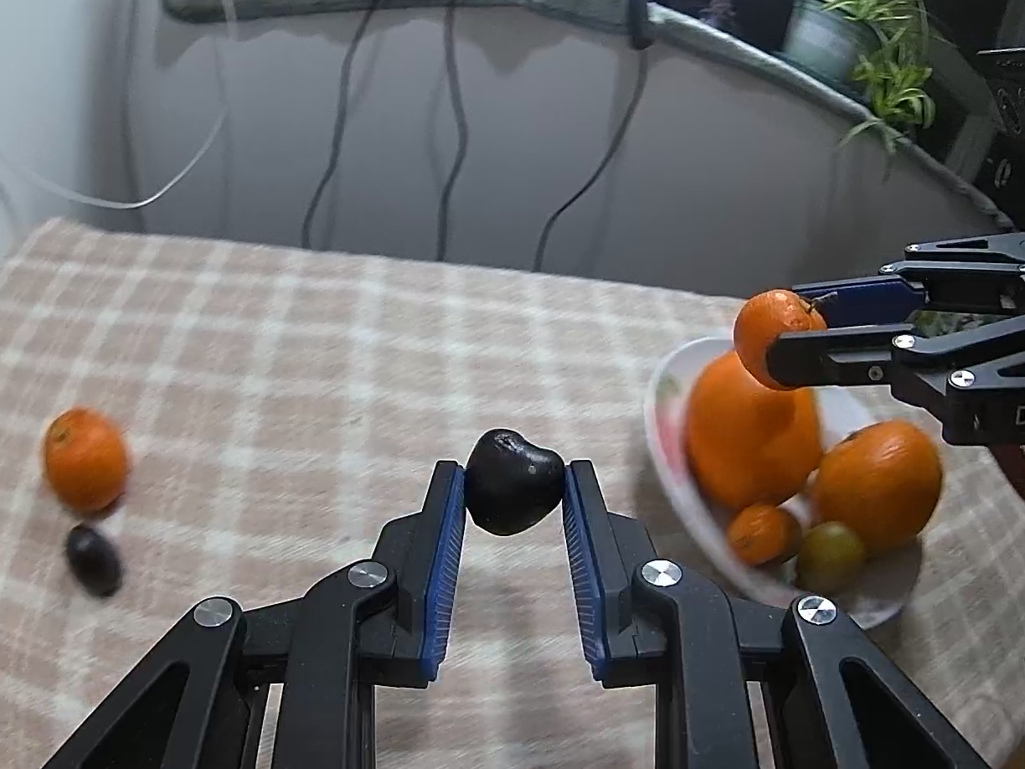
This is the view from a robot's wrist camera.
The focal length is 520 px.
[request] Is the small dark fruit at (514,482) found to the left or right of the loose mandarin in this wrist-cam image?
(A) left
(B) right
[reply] (B)
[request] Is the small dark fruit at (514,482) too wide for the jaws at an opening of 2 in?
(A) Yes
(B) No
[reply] (B)
